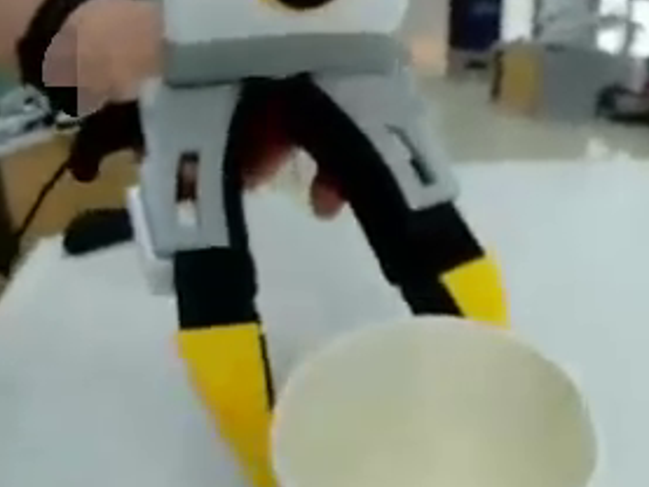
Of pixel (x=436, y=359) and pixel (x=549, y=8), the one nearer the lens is pixel (x=436, y=359).
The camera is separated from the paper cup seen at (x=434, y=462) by 12.1 cm.
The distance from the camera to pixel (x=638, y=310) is 30.9 cm.
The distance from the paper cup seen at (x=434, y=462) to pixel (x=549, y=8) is 577.7 cm.
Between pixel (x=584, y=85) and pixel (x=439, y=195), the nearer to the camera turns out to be pixel (x=439, y=195).
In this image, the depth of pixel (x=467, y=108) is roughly 492.3 cm.
